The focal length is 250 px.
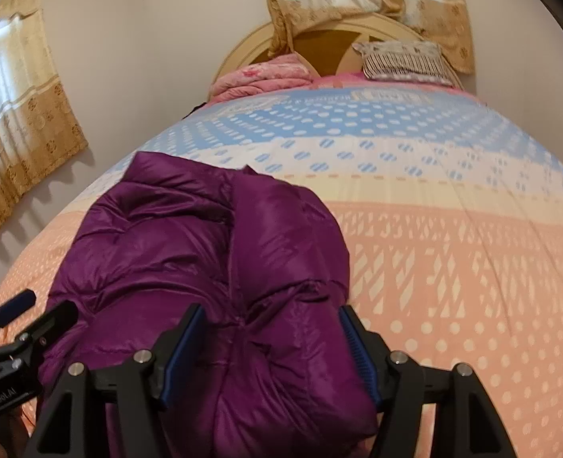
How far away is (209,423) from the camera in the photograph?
6.9 cm

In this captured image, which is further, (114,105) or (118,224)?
(114,105)

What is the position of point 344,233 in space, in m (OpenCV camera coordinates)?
(0.063, 0.004, 0.240)

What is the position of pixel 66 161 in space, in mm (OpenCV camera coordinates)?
(-1382, -476, 1090)

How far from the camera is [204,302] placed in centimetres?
11.7

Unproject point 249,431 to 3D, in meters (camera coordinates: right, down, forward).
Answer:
(-0.010, 0.072, 0.066)

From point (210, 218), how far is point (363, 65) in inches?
59.94

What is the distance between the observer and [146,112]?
170.9 centimetres

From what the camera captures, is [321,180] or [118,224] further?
[321,180]

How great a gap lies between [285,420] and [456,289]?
0.574 feet

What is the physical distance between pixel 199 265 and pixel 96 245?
0.327ft

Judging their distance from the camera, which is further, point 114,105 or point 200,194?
point 114,105

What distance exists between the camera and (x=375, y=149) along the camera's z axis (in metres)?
0.382

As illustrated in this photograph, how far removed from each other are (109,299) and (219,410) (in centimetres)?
9.9

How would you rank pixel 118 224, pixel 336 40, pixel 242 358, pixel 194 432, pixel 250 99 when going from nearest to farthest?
pixel 194 432
pixel 242 358
pixel 118 224
pixel 250 99
pixel 336 40

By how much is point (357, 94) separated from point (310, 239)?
2.869 feet

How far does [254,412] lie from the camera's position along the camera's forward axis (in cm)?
7.0

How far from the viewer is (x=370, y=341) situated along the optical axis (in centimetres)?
7.9

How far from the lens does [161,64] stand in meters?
1.650

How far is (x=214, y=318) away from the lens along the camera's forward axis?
0.361ft

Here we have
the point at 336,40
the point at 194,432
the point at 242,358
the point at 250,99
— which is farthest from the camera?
the point at 336,40

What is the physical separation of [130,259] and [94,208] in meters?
0.099

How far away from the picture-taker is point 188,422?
67 mm
